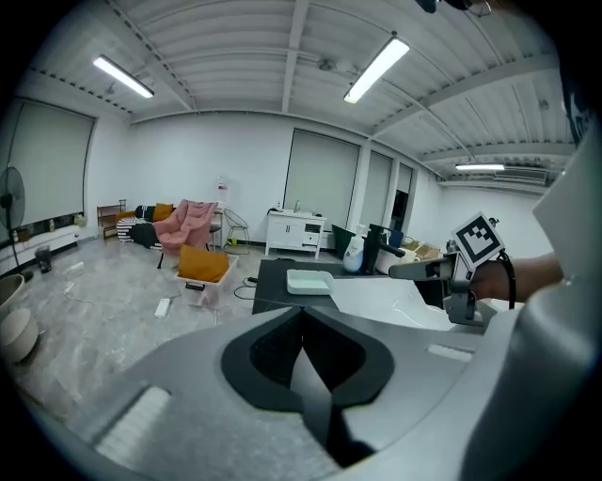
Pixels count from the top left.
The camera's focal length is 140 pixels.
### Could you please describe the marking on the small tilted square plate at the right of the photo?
It has a blocky black-and-white pattern that looks like a fiducial marker.

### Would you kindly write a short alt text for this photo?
Fisheye view past a gripper's dark jaws into a white-walled room with furniture, a dark table and ceiling lights.

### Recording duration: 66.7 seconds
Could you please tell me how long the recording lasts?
The recording lasts 66.7 seconds.

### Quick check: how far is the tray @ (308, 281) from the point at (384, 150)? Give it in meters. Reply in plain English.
My estimate is 3.91 m.

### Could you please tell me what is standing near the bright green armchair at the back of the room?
The armchair at the back is actually pink rather than bright green, and a wire-framed chair stands near it.

